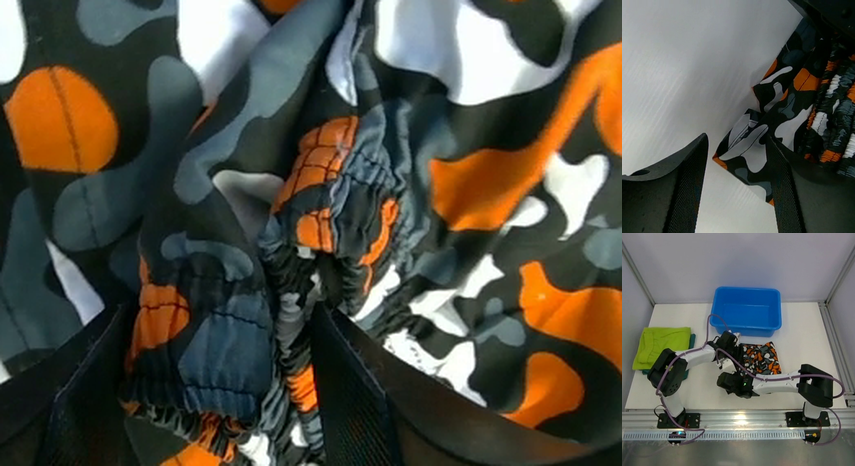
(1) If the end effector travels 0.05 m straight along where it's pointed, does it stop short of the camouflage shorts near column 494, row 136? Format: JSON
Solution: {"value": false}
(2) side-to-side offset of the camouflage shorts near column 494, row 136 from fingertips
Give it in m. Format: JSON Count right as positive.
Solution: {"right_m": 0.061}
